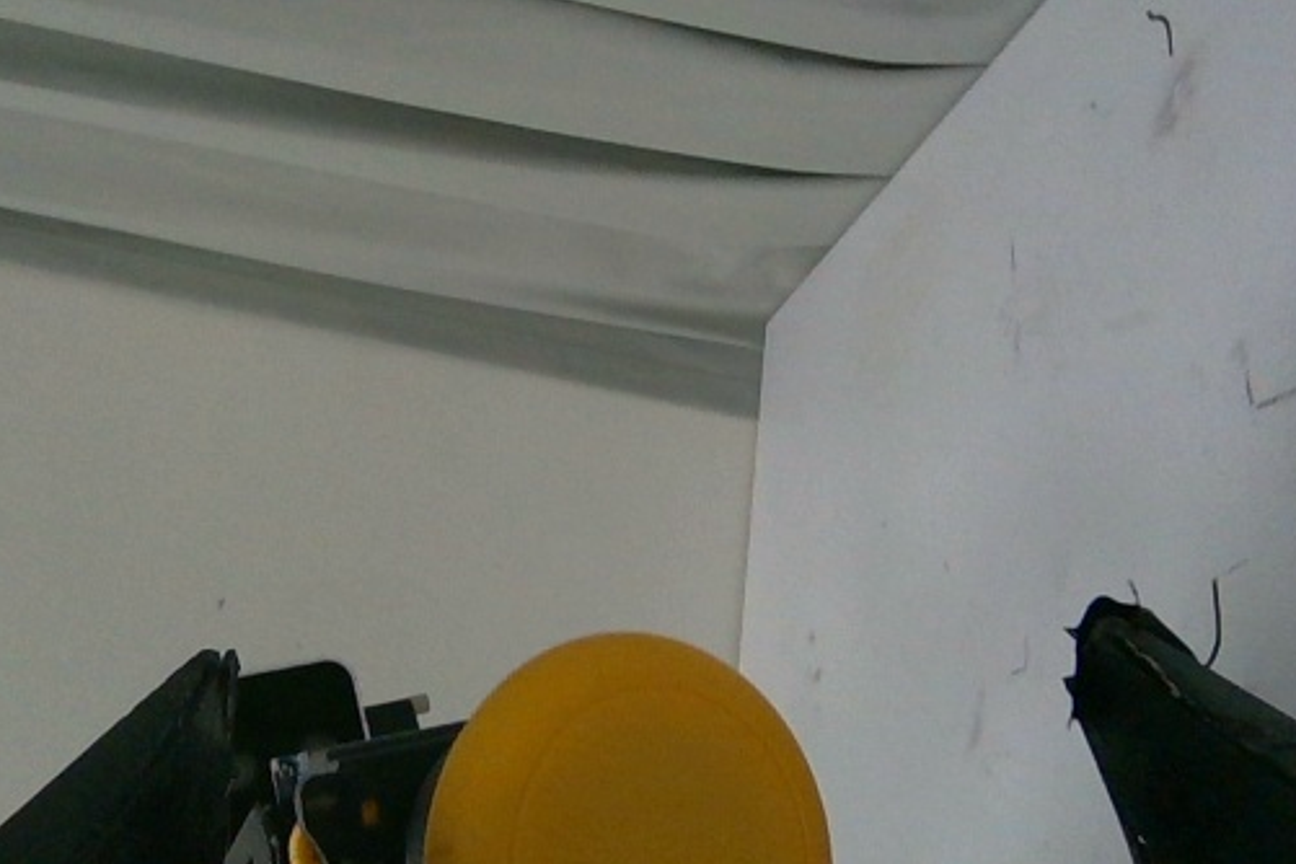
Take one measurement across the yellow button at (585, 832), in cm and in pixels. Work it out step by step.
Real size ≈ 3.2 cm
Endpoints: (428, 832), (826, 832)
Size in pixels = 826 - 428 = 398 px
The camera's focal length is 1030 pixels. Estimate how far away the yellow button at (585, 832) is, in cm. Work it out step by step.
Depth = focal length * real size / size in pixels = 1030 * 3.2 / 398 = 8.3 cm
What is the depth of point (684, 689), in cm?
8.2
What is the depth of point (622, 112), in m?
0.650
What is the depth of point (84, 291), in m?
0.871
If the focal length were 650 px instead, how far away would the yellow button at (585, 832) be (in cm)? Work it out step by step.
Depth = focal length * real size / size in pixels = 650 * 3.2 / 398 = 5.2 cm
